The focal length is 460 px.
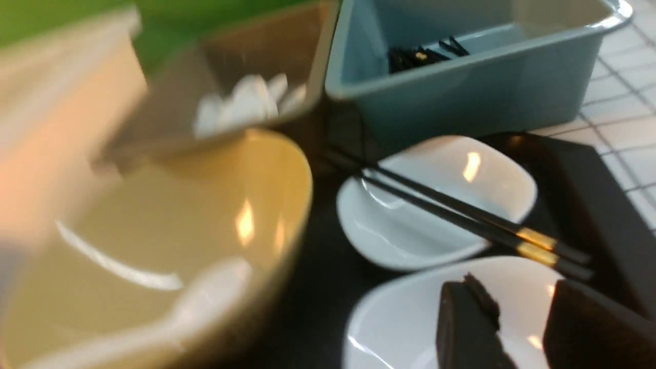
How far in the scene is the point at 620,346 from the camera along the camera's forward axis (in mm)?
81

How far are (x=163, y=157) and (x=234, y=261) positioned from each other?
0.354 ft

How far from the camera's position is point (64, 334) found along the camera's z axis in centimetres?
31.9

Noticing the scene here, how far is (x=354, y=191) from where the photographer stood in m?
0.37

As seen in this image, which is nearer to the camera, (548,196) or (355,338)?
(355,338)

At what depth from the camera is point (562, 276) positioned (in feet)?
0.83

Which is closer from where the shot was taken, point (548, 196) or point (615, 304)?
point (615, 304)

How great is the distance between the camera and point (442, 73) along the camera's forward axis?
336 millimetres

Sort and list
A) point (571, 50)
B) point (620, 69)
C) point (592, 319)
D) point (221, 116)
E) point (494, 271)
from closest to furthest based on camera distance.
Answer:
1. point (592, 319)
2. point (494, 271)
3. point (571, 50)
4. point (620, 69)
5. point (221, 116)

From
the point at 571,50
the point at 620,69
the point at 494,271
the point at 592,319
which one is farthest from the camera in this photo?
the point at 620,69

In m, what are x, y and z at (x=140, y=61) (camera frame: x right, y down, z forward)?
(-0.254, -0.169, 0.602)

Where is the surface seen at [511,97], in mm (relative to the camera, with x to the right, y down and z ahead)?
(133, -73, 357)

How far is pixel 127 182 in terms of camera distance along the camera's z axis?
39.0 cm

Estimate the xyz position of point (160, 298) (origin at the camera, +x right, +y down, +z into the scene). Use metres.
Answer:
(-0.139, 0.083, 0.367)

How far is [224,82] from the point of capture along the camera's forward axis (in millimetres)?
650

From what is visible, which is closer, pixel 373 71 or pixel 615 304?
pixel 615 304

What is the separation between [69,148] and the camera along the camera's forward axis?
0.46 m

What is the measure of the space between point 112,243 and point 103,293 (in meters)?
0.04

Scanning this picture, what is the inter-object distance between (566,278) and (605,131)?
0.18 metres

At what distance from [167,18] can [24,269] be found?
41.2 cm

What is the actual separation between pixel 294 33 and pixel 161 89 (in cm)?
18.5

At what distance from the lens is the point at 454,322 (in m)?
0.09

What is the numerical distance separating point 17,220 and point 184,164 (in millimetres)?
154
